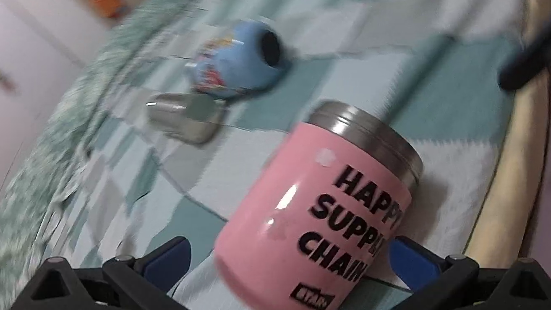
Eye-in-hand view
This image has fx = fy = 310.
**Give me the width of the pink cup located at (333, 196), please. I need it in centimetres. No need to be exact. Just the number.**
7

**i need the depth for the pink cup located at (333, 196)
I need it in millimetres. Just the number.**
138

